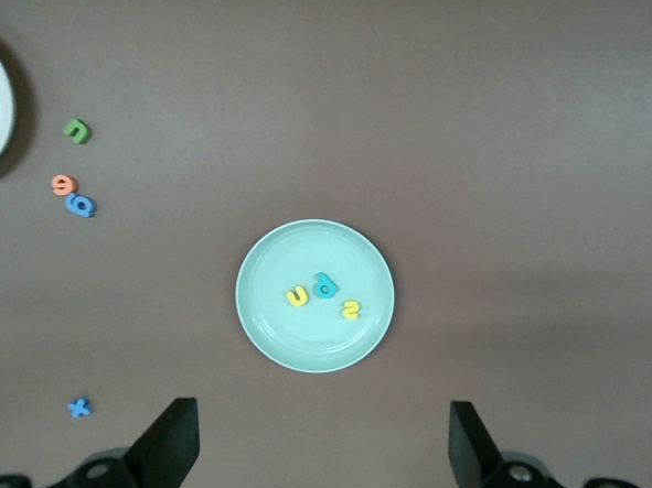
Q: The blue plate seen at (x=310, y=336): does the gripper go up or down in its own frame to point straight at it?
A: Down.
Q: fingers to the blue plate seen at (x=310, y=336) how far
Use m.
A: About 0.406 meters.
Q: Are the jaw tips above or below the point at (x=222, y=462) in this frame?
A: Above.
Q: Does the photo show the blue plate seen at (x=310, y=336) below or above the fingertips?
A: Above.
